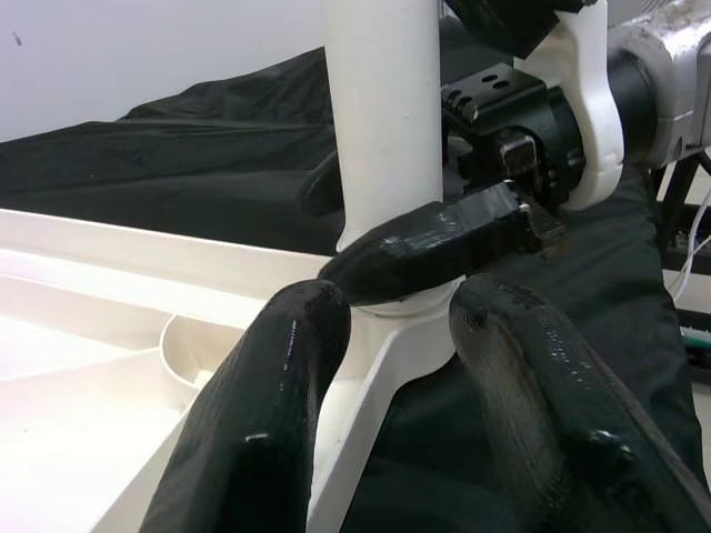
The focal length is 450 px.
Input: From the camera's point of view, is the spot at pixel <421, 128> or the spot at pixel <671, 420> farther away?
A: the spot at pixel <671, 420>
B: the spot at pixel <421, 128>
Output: A
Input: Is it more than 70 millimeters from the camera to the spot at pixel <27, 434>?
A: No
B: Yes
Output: B
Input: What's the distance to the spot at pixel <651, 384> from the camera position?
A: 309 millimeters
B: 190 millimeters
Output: B
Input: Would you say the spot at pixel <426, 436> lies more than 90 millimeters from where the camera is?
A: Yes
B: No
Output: A
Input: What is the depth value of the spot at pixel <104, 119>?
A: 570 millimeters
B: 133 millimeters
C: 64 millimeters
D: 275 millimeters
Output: A
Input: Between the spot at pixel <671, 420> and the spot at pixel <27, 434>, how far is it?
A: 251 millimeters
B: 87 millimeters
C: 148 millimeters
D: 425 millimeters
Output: A
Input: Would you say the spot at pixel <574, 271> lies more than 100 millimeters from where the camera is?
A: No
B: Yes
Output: B
